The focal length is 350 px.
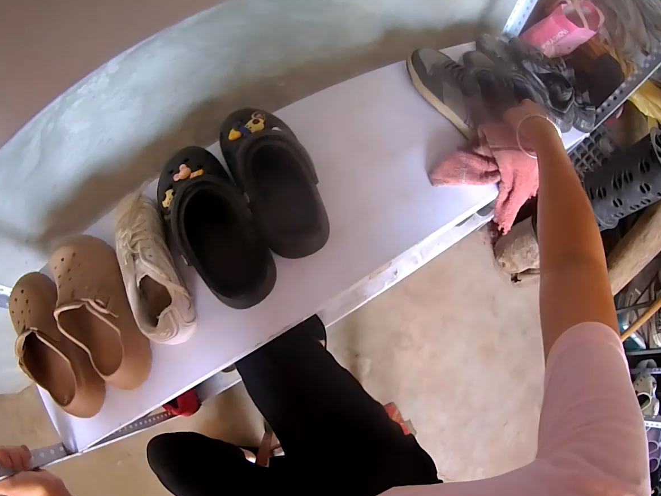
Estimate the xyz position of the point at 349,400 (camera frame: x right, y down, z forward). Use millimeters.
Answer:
(32, 235, 507)

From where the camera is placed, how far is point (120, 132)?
1.590ft

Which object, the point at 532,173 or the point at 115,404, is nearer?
the point at 115,404

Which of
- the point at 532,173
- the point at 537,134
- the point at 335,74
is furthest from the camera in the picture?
the point at 335,74

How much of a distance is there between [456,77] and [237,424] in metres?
1.18

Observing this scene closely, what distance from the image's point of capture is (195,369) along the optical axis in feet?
1.36

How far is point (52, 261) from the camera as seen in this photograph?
0.37 m

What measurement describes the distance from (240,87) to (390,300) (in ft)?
2.79

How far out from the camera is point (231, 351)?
427 millimetres

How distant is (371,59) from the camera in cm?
68.3

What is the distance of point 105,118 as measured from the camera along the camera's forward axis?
43.7 cm

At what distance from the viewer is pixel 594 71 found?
0.78 meters

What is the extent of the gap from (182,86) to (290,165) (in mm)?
266

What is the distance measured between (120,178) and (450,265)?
1.08m

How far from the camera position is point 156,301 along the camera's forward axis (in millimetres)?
420

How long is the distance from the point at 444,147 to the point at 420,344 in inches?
30.62

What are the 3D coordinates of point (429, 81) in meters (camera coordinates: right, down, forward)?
(0.166, -0.283, 0.522)

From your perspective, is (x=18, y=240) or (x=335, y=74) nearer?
(x=18, y=240)

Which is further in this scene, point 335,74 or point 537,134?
point 335,74

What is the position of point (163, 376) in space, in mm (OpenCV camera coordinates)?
(-224, 168, 407)

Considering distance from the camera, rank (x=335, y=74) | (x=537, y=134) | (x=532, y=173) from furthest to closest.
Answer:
(x=335, y=74) → (x=532, y=173) → (x=537, y=134)

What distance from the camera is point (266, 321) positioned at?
0.44m

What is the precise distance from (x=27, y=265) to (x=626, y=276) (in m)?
1.59
